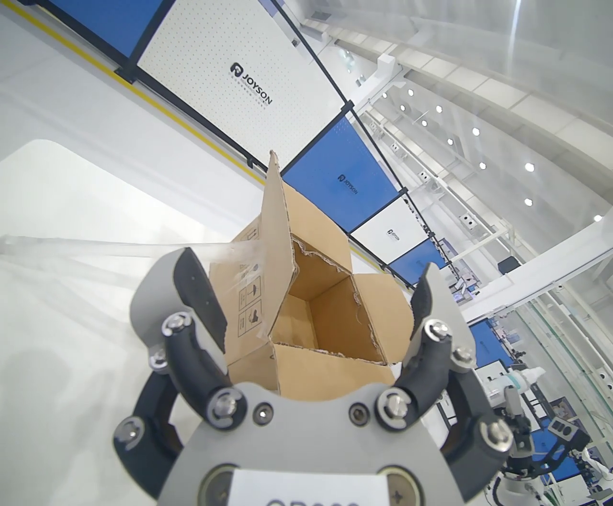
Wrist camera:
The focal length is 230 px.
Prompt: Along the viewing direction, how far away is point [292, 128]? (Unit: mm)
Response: 2222

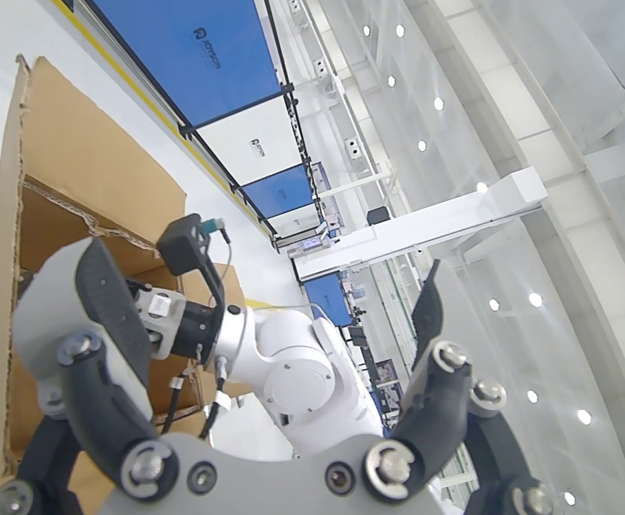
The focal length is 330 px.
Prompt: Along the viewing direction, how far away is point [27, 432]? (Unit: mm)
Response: 330

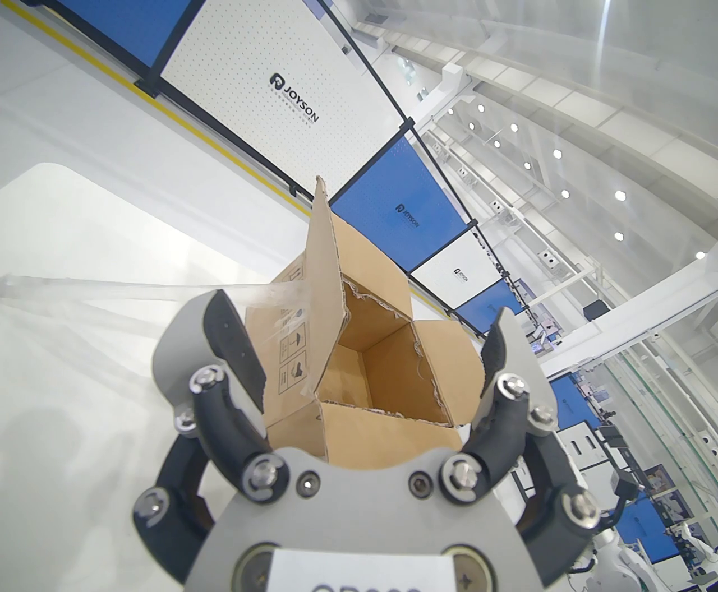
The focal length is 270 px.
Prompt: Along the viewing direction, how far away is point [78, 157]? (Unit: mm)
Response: 1044

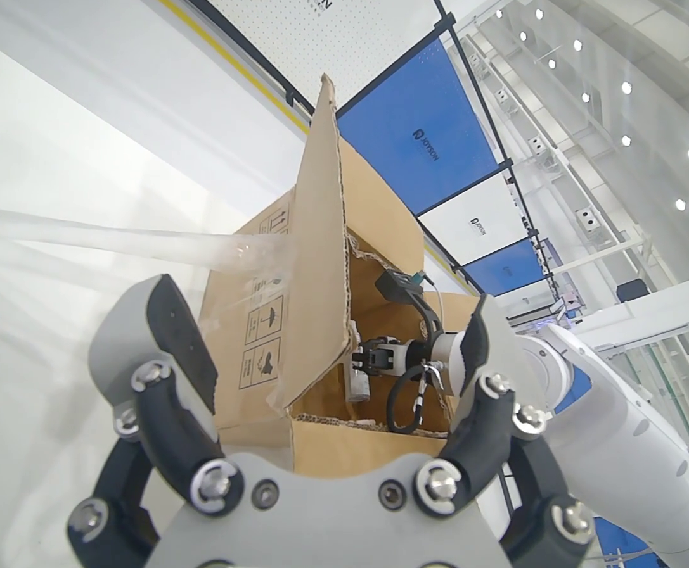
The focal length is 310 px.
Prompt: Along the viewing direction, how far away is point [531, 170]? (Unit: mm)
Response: 5729

